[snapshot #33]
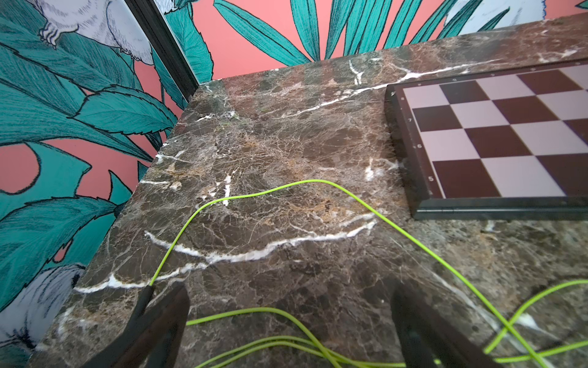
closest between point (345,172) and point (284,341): Point (284,341).
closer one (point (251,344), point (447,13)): Point (251,344).
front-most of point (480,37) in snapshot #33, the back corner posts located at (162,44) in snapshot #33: Point (480,37) in snapshot #33.
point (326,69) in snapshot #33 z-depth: 33.0 centimetres.
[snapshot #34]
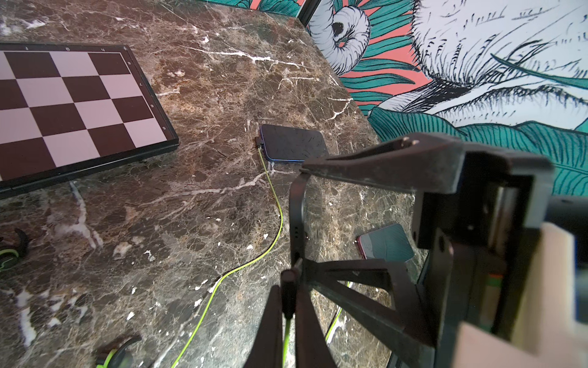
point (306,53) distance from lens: 58.3 centimetres.
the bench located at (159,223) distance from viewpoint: 23.6 centimetres.
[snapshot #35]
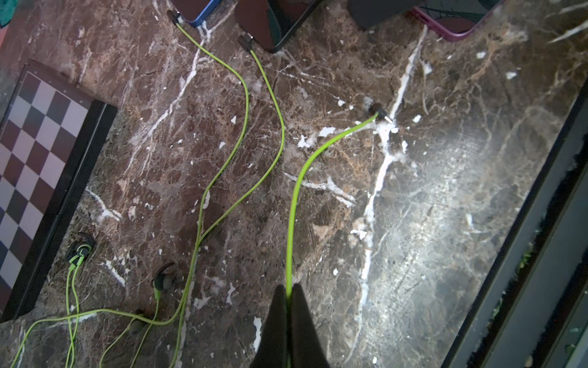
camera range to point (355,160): 18.8 centimetres.
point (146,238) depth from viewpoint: 23.8 centimetres.
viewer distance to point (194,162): 22.9 centimetres.
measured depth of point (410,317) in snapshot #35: 16.8 centimetres.
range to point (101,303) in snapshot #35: 24.6 centimetres.
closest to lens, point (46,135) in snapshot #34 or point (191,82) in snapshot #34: Point (46,135) in snapshot #34.
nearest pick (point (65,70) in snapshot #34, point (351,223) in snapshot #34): Point (65,70) in snapshot #34.
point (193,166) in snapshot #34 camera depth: 28.3 centimetres.
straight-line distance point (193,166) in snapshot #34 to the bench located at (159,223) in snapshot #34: 8.0 centimetres.
